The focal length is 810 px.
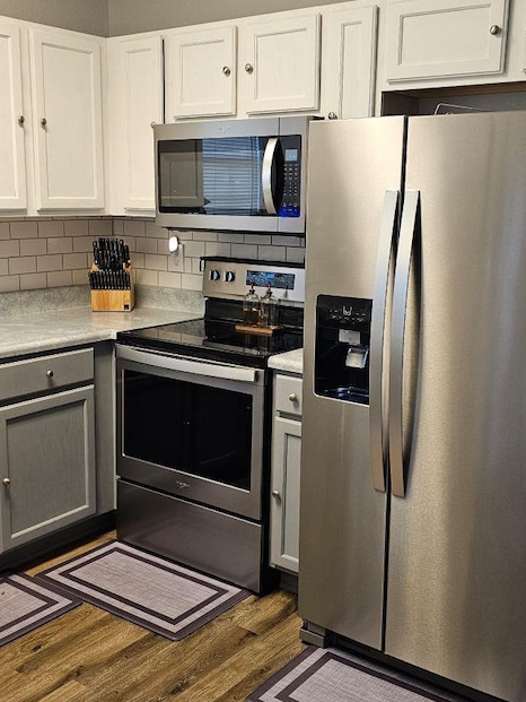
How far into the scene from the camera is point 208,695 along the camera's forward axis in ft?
8.03

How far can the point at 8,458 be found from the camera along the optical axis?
3.06 metres

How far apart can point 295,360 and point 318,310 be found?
1.19ft

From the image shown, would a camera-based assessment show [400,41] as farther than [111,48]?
No

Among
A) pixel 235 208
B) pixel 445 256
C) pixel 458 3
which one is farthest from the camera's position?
pixel 235 208

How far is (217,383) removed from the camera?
9.99 feet

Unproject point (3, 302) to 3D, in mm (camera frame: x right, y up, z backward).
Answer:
(-1169, 219, -3642)

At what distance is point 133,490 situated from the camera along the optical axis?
11.2ft

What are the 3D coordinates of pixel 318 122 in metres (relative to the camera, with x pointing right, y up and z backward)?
(0.17, 0.68, -2.43)

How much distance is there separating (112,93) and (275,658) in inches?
97.4

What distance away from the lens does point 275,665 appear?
8.58 ft

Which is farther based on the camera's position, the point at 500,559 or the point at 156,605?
the point at 156,605

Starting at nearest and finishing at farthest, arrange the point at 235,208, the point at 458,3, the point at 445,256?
the point at 445,256, the point at 458,3, the point at 235,208

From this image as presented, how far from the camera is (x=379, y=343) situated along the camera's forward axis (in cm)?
232

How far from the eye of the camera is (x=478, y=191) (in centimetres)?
215

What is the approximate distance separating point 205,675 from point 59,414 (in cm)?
121

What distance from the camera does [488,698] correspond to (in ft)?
7.91

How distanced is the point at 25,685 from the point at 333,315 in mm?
1481

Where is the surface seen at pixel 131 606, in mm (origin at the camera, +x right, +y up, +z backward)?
(-480, -931, -2949)

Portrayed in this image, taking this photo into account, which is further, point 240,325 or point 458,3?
point 240,325

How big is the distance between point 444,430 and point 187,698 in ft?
3.65

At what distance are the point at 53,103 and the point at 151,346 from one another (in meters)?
1.14

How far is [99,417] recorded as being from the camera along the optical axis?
3416 mm
